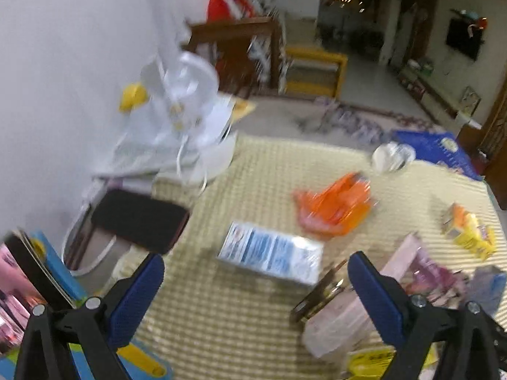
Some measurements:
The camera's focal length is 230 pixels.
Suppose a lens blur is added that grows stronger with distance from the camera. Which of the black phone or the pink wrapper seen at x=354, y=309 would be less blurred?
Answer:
the pink wrapper
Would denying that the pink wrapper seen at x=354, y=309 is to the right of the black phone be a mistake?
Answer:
yes
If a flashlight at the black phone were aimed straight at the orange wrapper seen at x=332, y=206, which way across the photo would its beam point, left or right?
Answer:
right
